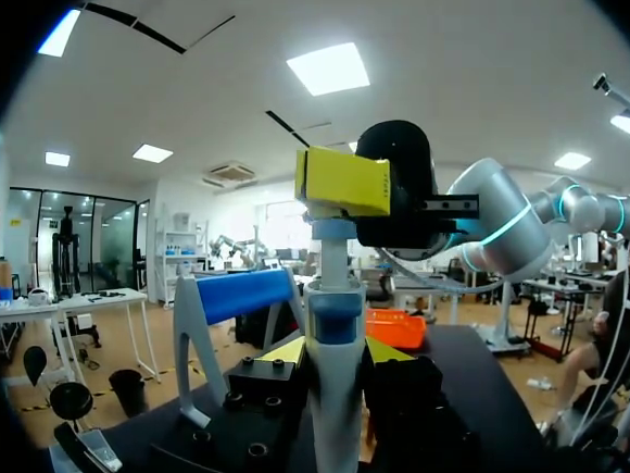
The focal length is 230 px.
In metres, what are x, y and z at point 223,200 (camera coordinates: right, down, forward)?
(-2.415, -0.962, 5.695)

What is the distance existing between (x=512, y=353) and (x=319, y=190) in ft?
8.927

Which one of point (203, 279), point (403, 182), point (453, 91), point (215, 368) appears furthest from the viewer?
point (453, 91)

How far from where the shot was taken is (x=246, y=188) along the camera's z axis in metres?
5.026

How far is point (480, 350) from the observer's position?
20.20 inches

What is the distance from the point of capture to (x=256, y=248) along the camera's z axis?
3.331 m

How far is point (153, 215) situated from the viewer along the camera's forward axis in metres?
3.948

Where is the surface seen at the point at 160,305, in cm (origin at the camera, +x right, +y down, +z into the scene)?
(-314.7, 129.3, 373.3)

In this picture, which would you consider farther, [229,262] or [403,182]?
[229,262]

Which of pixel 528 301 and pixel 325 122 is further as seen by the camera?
pixel 528 301

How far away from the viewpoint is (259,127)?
269.8 cm

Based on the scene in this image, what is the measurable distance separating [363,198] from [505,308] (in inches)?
111.03

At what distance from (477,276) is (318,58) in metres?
4.889

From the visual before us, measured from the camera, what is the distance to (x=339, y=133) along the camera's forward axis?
2889 millimetres

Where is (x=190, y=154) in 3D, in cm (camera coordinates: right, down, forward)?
(-205.6, -136.0, 323.8)

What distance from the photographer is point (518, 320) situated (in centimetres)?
235.1

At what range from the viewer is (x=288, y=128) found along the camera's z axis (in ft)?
9.025

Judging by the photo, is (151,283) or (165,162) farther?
(151,283)

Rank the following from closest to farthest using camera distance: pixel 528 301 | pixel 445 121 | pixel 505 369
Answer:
pixel 505 369 < pixel 445 121 < pixel 528 301

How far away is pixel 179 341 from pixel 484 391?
1.959 ft

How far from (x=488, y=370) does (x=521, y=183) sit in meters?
5.098

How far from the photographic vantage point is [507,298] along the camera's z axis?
5.979 feet

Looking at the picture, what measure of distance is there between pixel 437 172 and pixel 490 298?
9.515 ft
